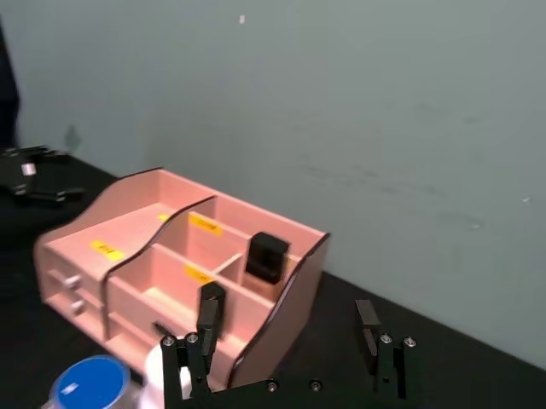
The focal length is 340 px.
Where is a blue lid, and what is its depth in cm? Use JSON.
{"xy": [85, 383], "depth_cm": 27.0}
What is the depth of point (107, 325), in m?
0.359
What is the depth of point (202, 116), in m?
0.620
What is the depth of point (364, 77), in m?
0.461
